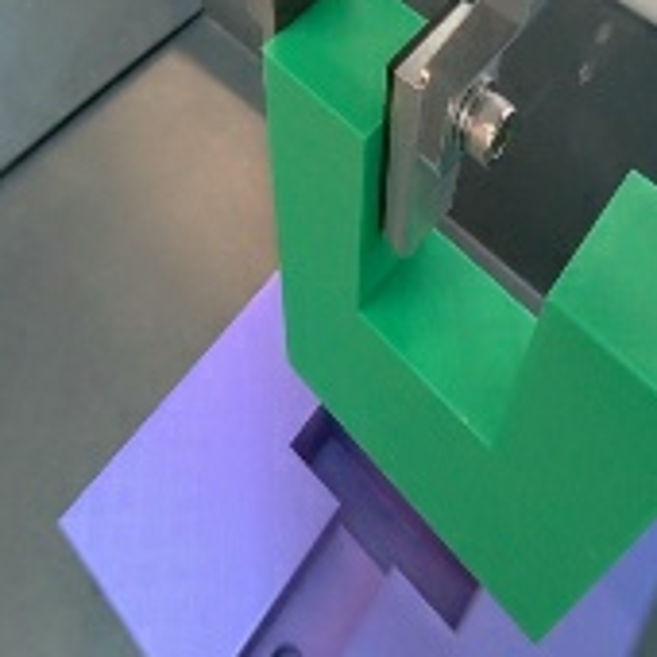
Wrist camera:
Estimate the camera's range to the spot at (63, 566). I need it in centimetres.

34.0 centimetres

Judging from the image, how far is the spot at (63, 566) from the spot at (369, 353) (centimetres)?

25.4 centimetres

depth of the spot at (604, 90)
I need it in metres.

0.338 metres

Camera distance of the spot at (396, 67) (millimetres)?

114 millimetres

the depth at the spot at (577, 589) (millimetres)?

148 millimetres

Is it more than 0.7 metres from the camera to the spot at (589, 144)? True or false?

false

